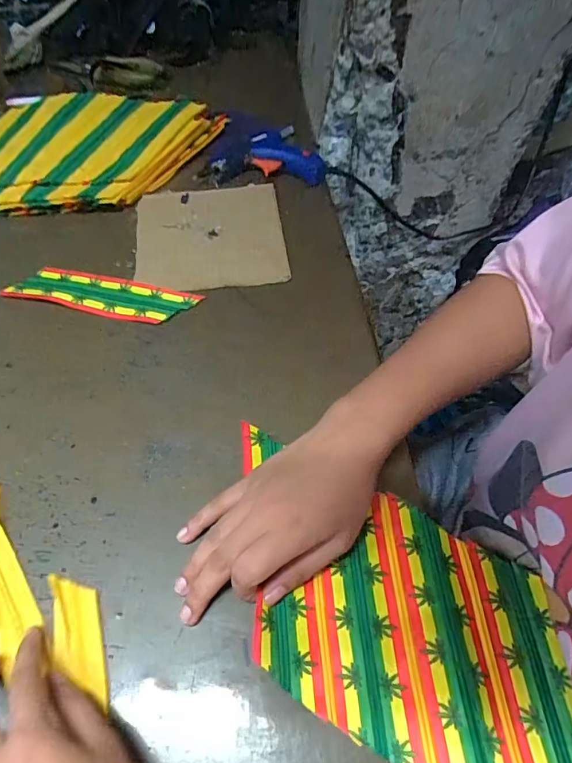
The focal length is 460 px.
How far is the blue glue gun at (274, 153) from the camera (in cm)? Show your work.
Endpoints: (208, 160), (326, 165)
Physical size ≈ 14.2 cm
Size in pixels = √((326 - 208)² + (165 - 160)²) = 118 px
Depth = focal length × physical size / size in pixels = 460 × 14.2 / 118 = 55.4 cm
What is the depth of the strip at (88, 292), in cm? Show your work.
Endpoints: (0, 292), (202, 300)
Physical size ≈ 19.7 cm
Size in pixels = √((202 - 0)² + (300 - 292)²) = 202 px
Depth = focal length × physical size / size in pixels = 460 × 19.7 / 202 = 44.9 cm
